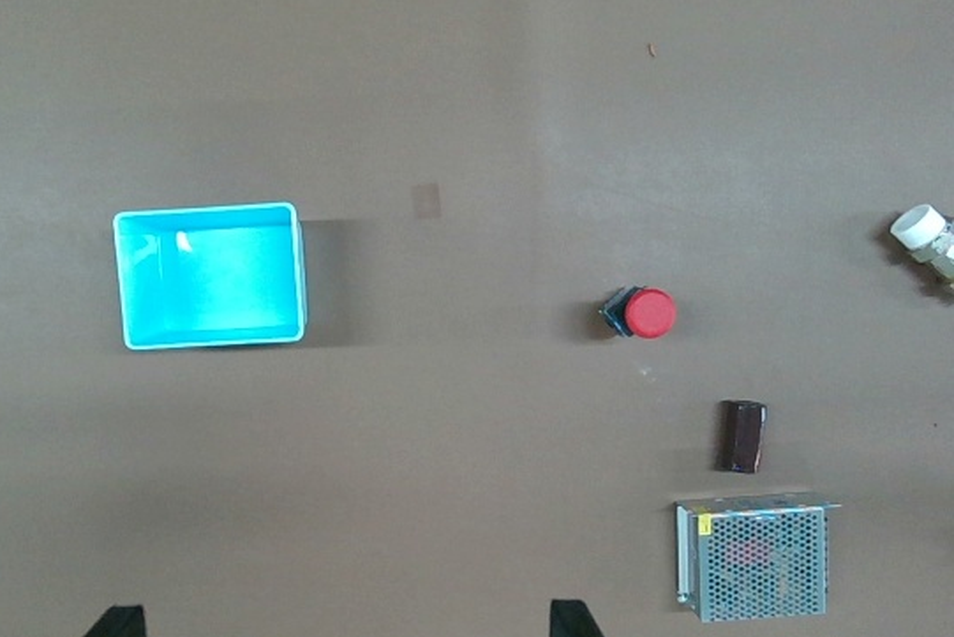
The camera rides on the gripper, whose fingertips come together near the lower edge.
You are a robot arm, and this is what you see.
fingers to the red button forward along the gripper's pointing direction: 14.5 inches
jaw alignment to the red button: right 8.1 inches and up 2.6 inches
